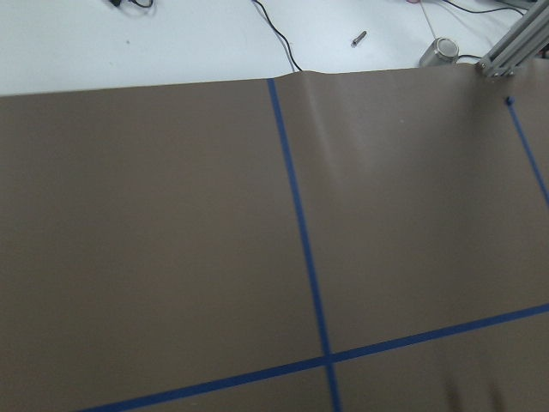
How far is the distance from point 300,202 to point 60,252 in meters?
0.300

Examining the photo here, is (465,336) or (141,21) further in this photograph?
(141,21)

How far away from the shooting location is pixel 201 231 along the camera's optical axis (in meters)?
0.501

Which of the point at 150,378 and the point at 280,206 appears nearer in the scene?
the point at 150,378

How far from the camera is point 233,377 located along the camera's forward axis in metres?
0.453

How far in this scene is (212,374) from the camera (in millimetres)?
450

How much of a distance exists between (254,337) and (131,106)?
34.3 cm

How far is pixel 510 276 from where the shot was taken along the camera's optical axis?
0.561 metres

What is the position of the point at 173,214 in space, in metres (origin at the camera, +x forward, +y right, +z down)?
(0.502, -0.127, 0.007)

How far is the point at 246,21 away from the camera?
2.476 ft

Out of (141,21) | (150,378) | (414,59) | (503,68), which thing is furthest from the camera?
(414,59)

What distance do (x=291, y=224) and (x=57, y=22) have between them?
0.541 m

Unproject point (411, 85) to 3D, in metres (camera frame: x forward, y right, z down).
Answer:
(0.641, 0.219, -0.197)

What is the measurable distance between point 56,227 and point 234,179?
222 mm

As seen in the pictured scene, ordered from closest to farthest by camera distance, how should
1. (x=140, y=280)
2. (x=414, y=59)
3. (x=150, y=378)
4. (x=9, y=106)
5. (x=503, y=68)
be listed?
(x=150, y=378) → (x=140, y=280) → (x=9, y=106) → (x=503, y=68) → (x=414, y=59)

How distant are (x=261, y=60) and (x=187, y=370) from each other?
538 mm

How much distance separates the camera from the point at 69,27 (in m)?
0.679

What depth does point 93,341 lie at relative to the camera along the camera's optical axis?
0.438 meters

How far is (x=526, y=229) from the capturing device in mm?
592

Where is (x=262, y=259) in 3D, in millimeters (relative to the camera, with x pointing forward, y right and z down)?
(503, -15, 65)

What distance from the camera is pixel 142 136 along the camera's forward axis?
528mm

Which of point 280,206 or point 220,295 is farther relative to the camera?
point 280,206

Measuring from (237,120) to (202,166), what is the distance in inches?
3.45
